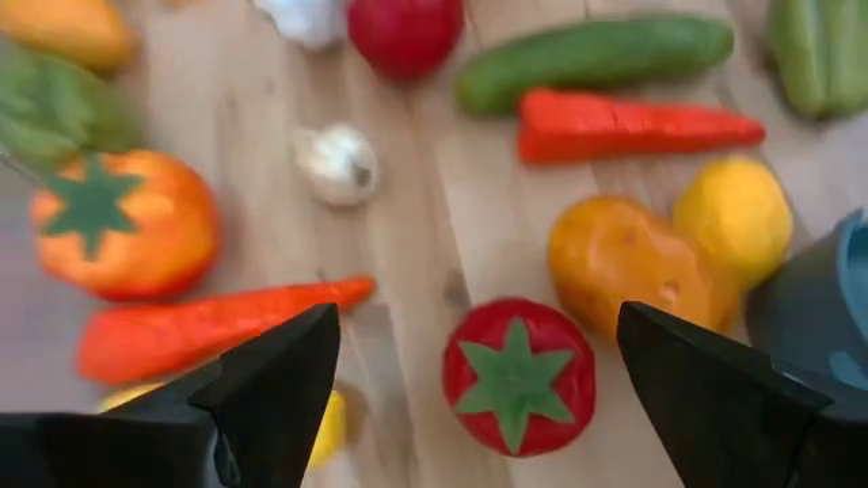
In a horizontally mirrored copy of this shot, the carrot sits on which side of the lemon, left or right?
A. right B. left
A
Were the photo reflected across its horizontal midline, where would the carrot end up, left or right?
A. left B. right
A
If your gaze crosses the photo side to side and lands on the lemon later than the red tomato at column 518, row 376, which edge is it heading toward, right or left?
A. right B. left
A
